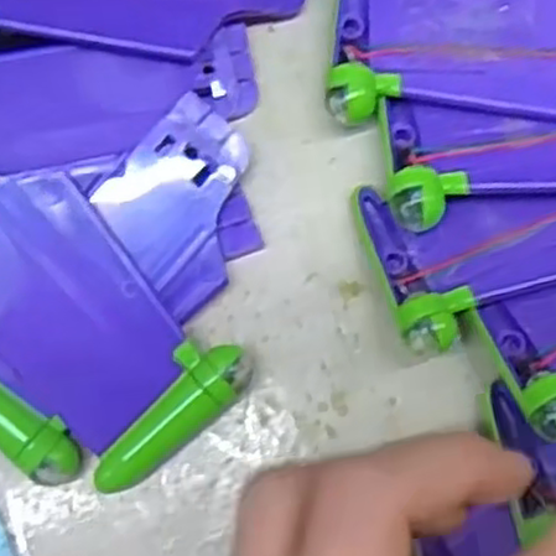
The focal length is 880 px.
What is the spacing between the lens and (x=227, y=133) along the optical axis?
214 millimetres

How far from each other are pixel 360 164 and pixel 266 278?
0.120 feet

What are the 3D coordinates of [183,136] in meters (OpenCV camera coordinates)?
(-0.022, -0.034, 0.211)

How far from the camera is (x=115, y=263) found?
0.665 ft

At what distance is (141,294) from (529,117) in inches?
3.94

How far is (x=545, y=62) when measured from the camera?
20.9 centimetres

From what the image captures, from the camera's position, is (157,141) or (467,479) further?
(157,141)

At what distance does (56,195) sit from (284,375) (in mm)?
68

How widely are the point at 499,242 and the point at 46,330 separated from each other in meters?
0.107

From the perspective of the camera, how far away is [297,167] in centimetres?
21.9

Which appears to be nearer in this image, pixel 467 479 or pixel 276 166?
pixel 467 479

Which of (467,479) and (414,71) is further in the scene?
(414,71)

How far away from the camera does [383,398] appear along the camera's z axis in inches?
8.24

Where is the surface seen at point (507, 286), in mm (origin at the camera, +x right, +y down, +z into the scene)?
(53, 2, 203)

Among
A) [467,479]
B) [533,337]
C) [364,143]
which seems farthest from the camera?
[364,143]

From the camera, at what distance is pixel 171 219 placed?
208 millimetres

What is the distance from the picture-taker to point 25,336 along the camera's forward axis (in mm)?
202

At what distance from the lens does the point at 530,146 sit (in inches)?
8.12

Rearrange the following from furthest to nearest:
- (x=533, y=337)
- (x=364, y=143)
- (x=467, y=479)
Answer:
(x=364, y=143)
(x=533, y=337)
(x=467, y=479)

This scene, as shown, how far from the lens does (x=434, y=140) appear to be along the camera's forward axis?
0.688 feet

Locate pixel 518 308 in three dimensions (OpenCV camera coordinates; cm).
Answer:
(5.5, 0.7, 20.1)

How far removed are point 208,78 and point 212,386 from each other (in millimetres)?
75

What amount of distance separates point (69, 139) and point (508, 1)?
110 millimetres
